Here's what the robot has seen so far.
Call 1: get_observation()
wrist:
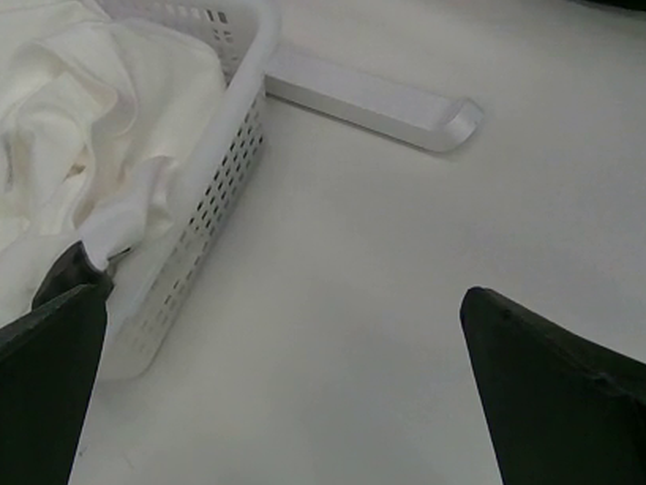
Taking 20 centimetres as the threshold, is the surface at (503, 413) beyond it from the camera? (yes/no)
No.

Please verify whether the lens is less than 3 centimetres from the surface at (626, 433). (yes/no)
No.

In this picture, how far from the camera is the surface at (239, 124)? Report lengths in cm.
Approximately 31.8 centimetres.

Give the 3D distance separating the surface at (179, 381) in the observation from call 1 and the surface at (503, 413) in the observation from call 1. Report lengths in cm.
Approximately 27.7 centimetres.

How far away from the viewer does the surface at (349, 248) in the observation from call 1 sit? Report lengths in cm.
Approximately 38.2 centimetres.

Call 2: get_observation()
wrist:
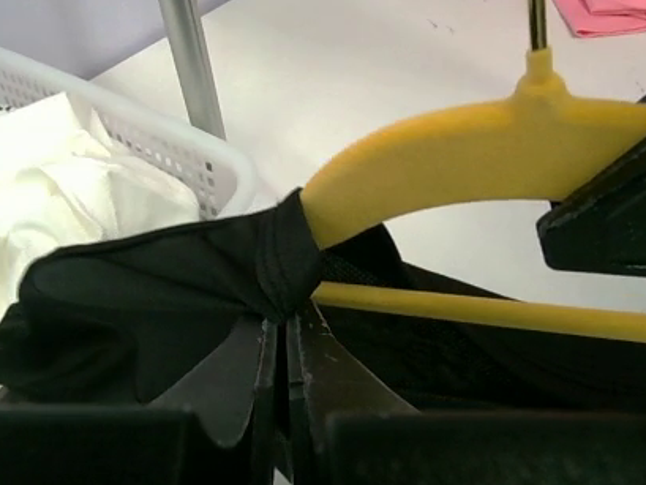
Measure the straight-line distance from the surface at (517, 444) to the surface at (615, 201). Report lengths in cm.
Approximately 8.8 centimetres.

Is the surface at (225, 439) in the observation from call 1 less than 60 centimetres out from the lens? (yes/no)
Yes.

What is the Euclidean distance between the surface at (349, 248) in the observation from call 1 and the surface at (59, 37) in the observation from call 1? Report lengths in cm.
Approximately 20.3 centimetres.

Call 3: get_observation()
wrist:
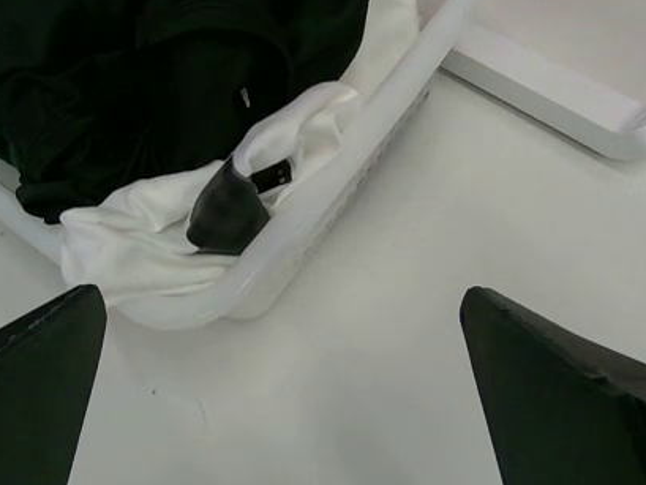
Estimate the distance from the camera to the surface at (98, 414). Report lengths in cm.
Approximately 34.5 centimetres.

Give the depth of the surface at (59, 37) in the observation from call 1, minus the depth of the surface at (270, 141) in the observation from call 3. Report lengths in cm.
7.9 centimetres.

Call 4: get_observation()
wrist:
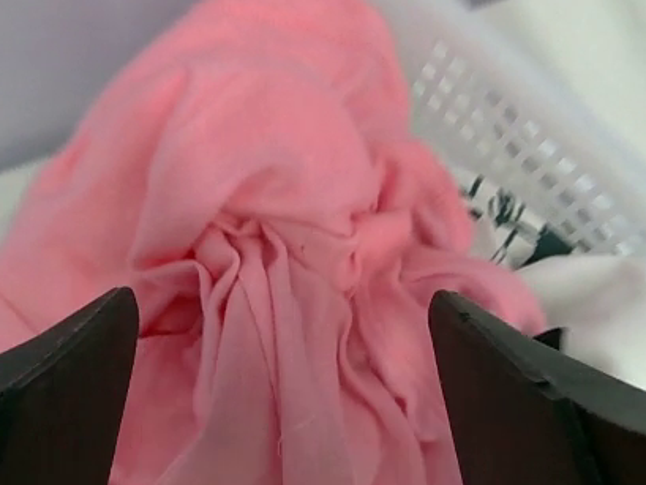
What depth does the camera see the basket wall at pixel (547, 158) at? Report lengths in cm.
Approximately 25.7 centimetres.

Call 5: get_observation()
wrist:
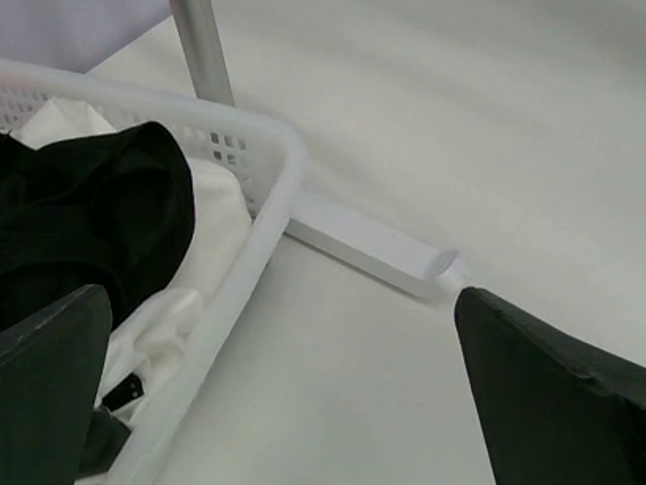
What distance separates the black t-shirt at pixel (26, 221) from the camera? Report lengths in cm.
Approximately 26.6 centimetres.

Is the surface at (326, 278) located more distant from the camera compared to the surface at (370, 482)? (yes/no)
Yes.

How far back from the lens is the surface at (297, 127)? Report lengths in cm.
Approximately 51.3 centimetres.

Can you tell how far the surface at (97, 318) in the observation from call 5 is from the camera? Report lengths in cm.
Approximately 13.8 centimetres.

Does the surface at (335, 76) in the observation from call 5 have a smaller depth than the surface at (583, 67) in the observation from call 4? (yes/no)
No.

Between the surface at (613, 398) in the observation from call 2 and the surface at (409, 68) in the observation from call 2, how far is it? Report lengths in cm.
Approximately 46.2 centimetres.

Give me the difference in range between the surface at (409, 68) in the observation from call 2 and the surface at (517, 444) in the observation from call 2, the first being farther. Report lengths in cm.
Approximately 56.4 centimetres.

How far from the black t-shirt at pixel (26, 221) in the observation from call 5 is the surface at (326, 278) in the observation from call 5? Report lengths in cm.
Approximately 21.0 centimetres.

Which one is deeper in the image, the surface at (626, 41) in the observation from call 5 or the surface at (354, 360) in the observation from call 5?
The surface at (626, 41) in the observation from call 5.

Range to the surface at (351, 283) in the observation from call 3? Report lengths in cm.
Approximately 35.1 centimetres.

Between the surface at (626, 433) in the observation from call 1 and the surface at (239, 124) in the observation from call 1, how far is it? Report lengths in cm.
Approximately 26.4 centimetres.

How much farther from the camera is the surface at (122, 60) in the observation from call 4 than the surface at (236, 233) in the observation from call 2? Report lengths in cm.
13.8 centimetres.

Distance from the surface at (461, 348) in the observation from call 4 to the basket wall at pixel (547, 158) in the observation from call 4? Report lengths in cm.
Approximately 15.5 centimetres.

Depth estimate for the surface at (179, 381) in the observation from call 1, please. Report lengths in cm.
Approximately 37.1 centimetres.

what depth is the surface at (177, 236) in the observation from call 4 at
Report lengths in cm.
Approximately 18.1 centimetres.

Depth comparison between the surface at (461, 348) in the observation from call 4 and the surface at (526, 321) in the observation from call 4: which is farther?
The surface at (526, 321) in the observation from call 4.

